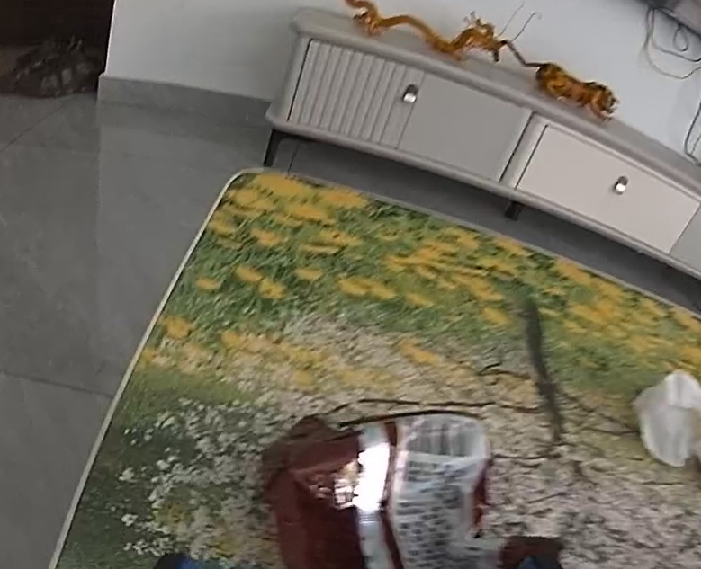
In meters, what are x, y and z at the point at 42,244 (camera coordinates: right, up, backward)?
(-0.619, 0.110, -1.004)

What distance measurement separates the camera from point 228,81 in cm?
162.0

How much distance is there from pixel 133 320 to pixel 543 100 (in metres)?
1.13

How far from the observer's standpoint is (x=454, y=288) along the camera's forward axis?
34.5 centimetres

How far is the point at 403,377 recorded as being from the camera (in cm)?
26.5

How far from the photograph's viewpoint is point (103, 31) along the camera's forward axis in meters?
1.78

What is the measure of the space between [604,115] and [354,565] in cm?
161.2

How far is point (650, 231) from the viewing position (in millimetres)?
1509

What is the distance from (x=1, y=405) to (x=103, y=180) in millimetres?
710

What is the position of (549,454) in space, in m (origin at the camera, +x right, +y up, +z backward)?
(0.098, -0.080, -0.249)

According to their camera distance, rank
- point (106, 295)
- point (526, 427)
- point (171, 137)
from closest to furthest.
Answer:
1. point (526, 427)
2. point (106, 295)
3. point (171, 137)

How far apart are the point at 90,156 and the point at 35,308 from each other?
2.022 ft

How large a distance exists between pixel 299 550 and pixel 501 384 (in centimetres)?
16.6

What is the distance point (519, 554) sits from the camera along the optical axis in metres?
0.16

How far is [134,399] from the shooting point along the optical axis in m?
0.21

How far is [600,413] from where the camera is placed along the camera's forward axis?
28.9cm

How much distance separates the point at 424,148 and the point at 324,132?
26.0cm

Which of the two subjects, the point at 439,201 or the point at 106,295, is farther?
the point at 439,201

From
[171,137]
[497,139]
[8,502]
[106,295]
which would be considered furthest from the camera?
[171,137]

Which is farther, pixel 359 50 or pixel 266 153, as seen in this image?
pixel 266 153

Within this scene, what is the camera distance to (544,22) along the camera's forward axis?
1446 mm

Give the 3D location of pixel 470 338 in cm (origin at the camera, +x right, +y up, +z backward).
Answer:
(6.8, -2.9, -30.7)

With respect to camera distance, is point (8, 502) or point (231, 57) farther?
point (231, 57)
